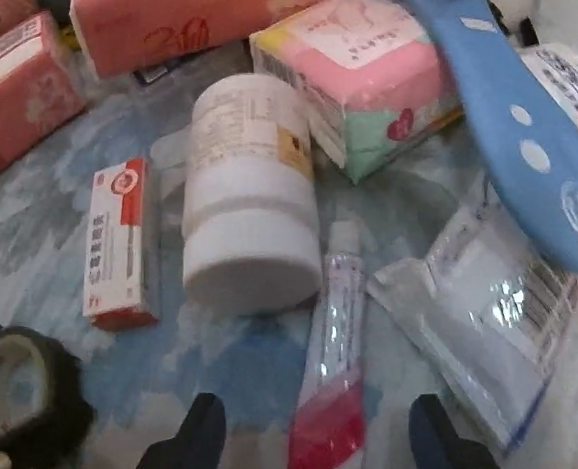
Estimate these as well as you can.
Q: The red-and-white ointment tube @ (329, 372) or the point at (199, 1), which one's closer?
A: the red-and-white ointment tube @ (329, 372)
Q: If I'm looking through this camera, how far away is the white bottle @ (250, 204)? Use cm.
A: around 11.8 centimeters
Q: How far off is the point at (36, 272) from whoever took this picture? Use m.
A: around 0.176 meters
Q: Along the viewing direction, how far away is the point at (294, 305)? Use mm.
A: around 141 millimeters
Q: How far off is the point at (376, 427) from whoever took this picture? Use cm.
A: around 11.8 centimeters
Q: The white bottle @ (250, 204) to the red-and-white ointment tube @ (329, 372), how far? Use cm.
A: around 5.4 centimeters
